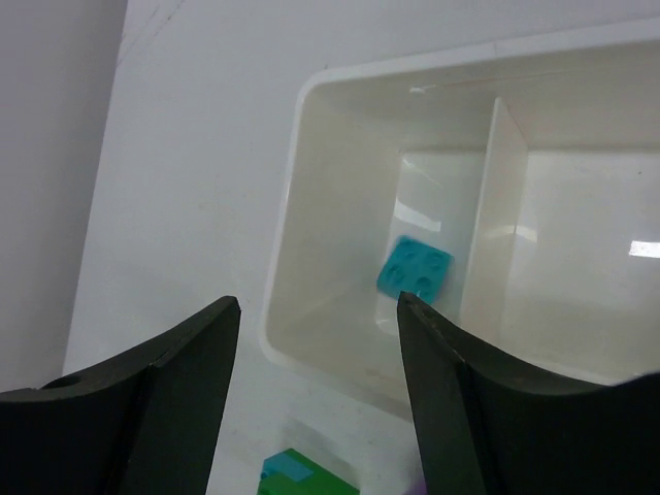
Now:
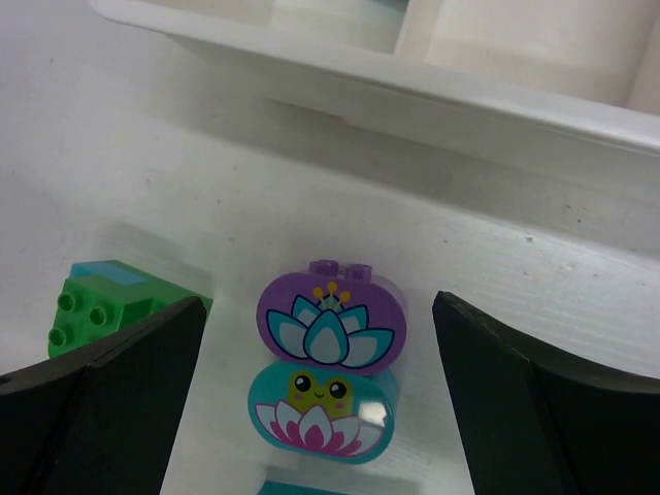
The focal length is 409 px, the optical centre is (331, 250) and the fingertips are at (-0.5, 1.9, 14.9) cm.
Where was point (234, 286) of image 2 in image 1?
[375, 481]
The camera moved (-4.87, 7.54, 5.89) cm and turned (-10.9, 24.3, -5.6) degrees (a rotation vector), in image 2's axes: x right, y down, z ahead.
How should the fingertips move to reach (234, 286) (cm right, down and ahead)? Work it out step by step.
Same point in image 1: (375, 481)
Lens distortion: small
With the camera's turn undone = (375, 481) rotated by (10.9, -24.3, 5.6) degrees = (181, 391)
Shift in y = 391 - 286 = 105 px
Pixels from centre = 391 - 250 = 141 px
Depth = (focal length * move down - pixels from centre * move ahead) / shift = (409 * 7.54 - 141 * 5.89) / 105 = (3083.86 - 830.49) / 105 = 2253.37 / 105 = 21.5 cm
Right of the camera = (x - centre x) * depth / focal length = (234 - 331) * 21.5 / 409 = -5.1 cm
Down from the camera = (y - centre y) * depth / focal length = (286 - 250) * 21.5 / 409 = 1.9 cm
From the fingertips = (right, down, depth) - fingertips = (-5.1, 1.9, 21.5) - (-0.5, 1.9, 14.9) = (-4.6, 0.0, 6.6) cm
Between the fingers? no
